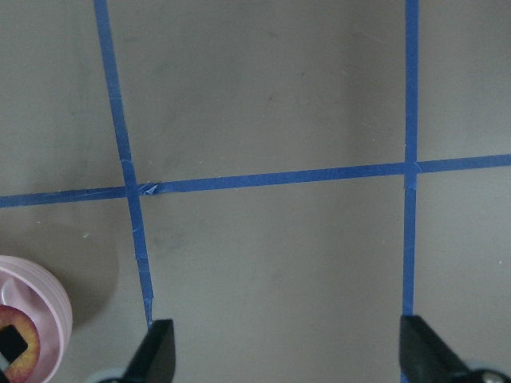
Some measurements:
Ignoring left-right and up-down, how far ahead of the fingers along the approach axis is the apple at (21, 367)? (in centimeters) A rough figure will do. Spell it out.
Ten centimetres
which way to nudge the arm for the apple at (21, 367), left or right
Left
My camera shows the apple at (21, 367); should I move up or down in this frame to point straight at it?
Down
